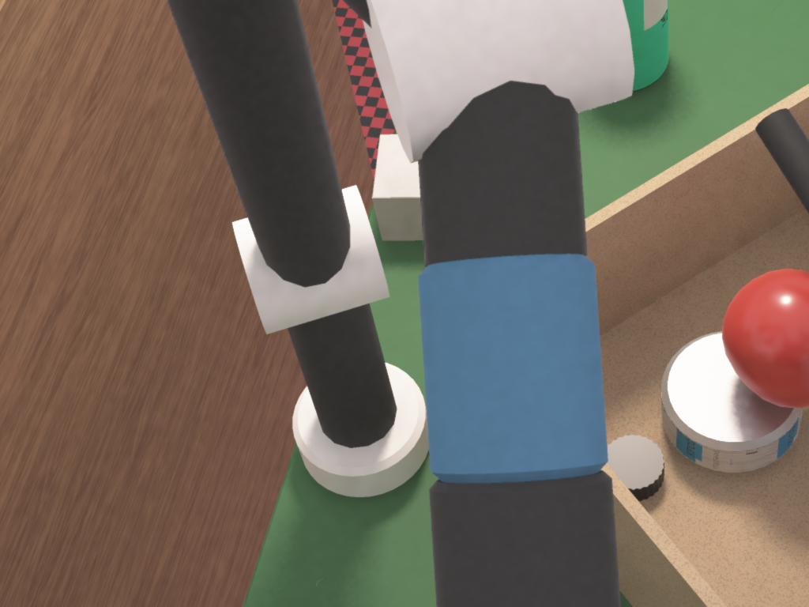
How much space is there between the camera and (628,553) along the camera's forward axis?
91.8cm

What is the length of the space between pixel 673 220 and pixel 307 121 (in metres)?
0.372

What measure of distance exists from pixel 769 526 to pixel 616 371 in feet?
0.463

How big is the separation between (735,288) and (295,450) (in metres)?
0.304

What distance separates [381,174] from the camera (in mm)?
1118

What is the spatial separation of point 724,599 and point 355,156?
1.090 metres

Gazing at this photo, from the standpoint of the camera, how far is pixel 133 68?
4.374ft

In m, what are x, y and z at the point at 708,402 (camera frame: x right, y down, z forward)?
(0.182, 0.059, 0.999)

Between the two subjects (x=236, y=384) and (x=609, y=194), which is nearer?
(x=609, y=194)

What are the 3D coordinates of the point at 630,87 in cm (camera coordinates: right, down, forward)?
(6.7, -6.4, 49.7)

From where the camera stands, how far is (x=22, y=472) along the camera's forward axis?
1.236 m

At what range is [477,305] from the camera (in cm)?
47.8

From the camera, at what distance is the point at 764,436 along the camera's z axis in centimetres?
98.1

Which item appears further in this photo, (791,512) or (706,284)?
(706,284)

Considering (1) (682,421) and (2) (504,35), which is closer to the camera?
(2) (504,35)

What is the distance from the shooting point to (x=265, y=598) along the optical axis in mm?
1006

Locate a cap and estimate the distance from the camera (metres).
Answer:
(637, 465), 1.003 metres

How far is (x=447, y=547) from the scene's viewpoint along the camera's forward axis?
1.594 ft
